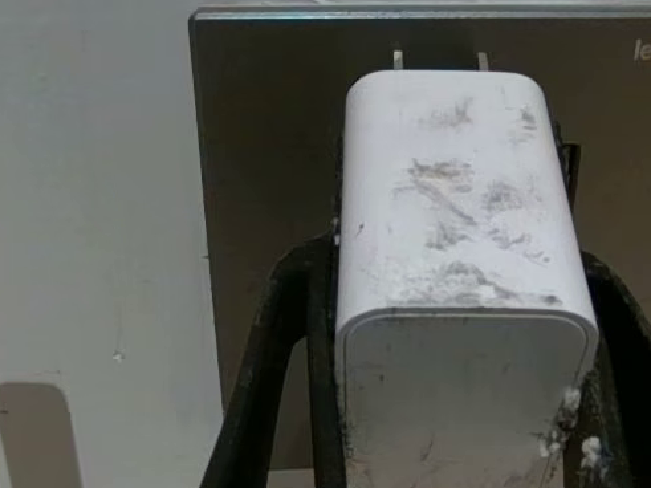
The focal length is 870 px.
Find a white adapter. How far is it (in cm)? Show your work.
Position in the image: (464, 300)
Edge pixels: (337, 310), (591, 310)
Size in the image = 591 − 337 = 254 px
Real size ≈ 2.9 cm
Distance from the camera = focal length × real size / size in the image = 870 × 2.9 / 254 = 9.9 cm
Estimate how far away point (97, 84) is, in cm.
13.9
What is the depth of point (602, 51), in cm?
13.2
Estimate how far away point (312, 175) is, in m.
0.139
